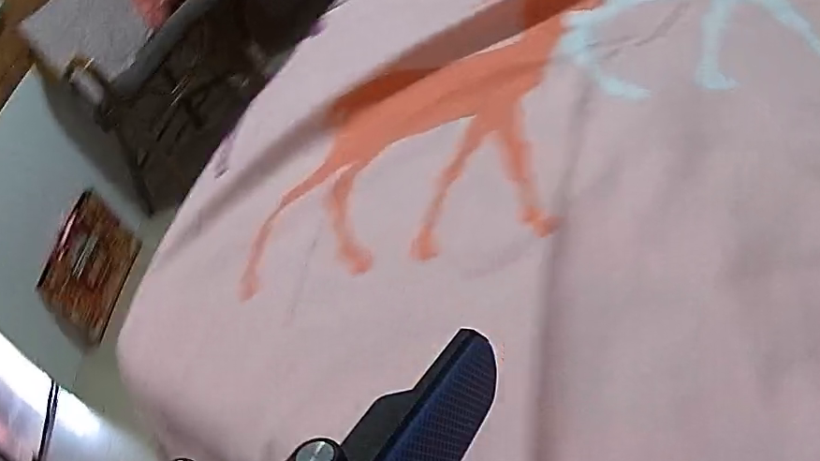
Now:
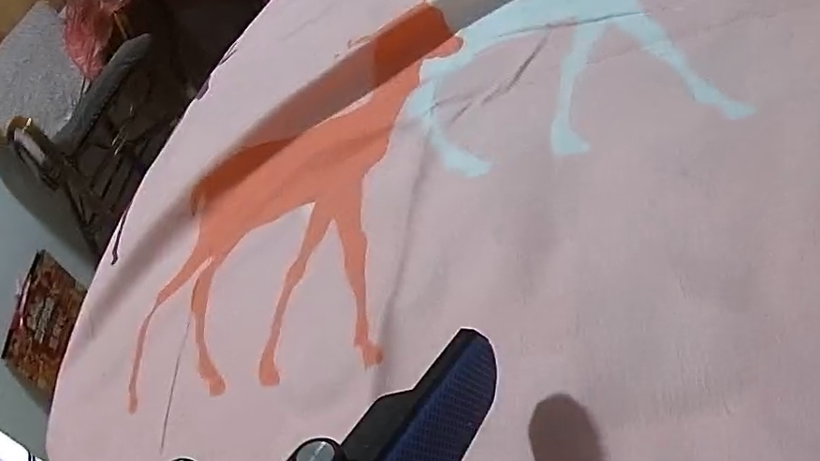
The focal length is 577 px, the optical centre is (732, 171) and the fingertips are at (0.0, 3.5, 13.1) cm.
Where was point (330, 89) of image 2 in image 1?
[476, 30]
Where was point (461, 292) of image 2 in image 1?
[631, 185]
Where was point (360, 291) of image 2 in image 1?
[528, 182]
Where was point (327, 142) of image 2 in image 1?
[477, 71]
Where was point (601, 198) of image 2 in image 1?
[748, 120]
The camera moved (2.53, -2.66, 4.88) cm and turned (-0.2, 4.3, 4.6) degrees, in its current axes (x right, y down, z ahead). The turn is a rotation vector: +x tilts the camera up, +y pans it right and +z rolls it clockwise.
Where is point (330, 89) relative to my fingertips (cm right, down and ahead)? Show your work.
Same point in image 1: (476, 30)
Lens distortion: too large to triangulate
Depth ~ 21.7 cm
Right of the camera ~ -18.5 cm
Down from the camera ~ -3.8 cm
From the fingertips = (right, down, depth) - fingertips = (-18.5, -3.8, 21.7) - (0.0, 3.5, 13.1) = (-18.5, -7.3, 8.6) cm
Between the fingers? no
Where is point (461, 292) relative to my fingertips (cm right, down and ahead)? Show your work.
Same point in image 1: (631, 185)
Lens distortion: too large to triangulate
Depth ~ 14.5 cm
Right of the camera ~ -7.5 cm
Down from the camera ~ 3.4 cm
From the fingertips = (right, down, depth) - fingertips = (-7.5, 3.4, 14.5) - (0.0, 3.5, 13.1) = (-7.5, -0.1, 1.4) cm
Between the fingers? no
